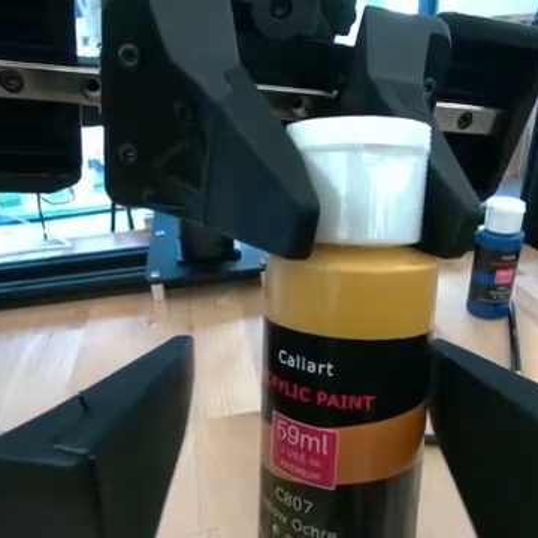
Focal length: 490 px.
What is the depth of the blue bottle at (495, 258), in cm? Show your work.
Real size: about 10.2 cm
Edges: (484, 317), (507, 197)
Apparent size = sqrt((507 - 484)^2 + (317 - 197)^2) = 122 px
Distance = focal length * real size / apparent size = 490 * 10.2 / 122 = 41.0 cm
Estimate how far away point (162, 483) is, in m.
0.085
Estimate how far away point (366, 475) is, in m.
0.092
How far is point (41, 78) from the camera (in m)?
0.129
